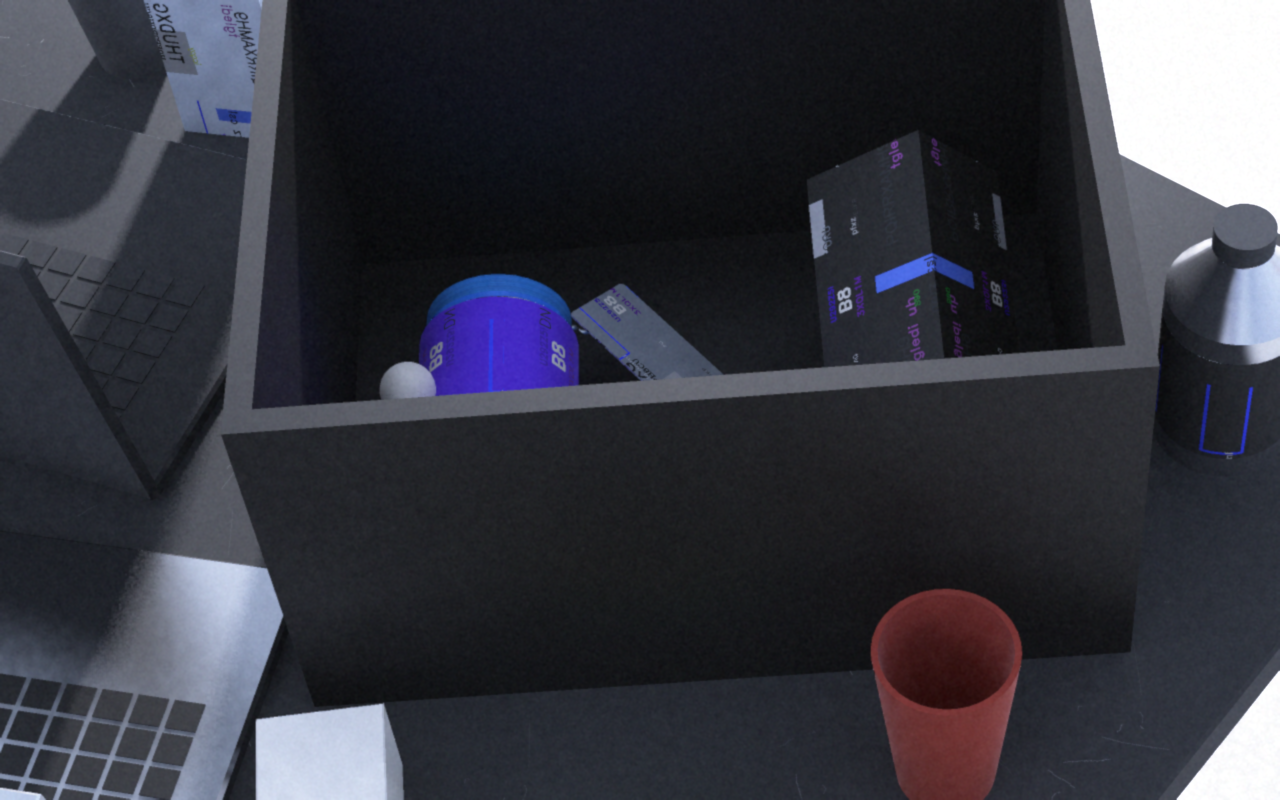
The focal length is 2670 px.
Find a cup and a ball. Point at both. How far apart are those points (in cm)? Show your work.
Cup: pixel (946, 671), depth ≈ 124.0 cm
Ball: pixel (407, 382), depth ≈ 131.7 cm
Offset across the image ≈ 29.0 cm
Depth offset = 131.7 - 124.0 = 7.7 cm
Straight-line distance = sqrt(offset across the image^2 + depth offset^2) = sqrt(29.0^2 + 7.7^2) = 30.0 cm
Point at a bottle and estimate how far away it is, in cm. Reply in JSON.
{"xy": [1222, 348], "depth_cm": 127.7}
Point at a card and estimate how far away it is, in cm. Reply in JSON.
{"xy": [640, 337], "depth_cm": 140.1}
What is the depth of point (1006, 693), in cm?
117.0
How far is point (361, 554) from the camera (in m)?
1.216
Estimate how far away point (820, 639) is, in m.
1.279
